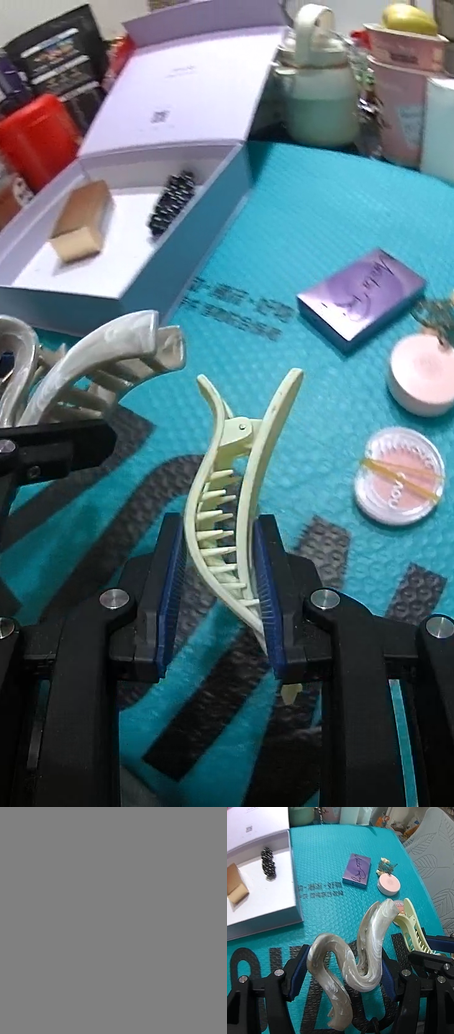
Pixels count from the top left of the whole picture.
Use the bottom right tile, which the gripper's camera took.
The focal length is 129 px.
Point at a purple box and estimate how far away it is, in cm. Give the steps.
Location: (356, 872)
Edges: (346, 868), (369, 873)
Span in pixels = √((369 − 346)² + (873 − 868)²) = 24 px
Actual span ≈ 5.0 cm
Distance = focal length × actual span ÷ span in pixels = 129 × 5.0 ÷ 24 = 26.9 cm
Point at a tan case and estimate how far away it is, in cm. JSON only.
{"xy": [235, 885], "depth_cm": 19.3}
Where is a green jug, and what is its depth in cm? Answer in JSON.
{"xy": [299, 807], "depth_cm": 27.7}
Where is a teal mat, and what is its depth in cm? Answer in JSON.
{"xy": [325, 860], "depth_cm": 28.5}
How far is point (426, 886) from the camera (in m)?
0.34
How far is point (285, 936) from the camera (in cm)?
20.8
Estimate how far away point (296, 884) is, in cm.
23.0
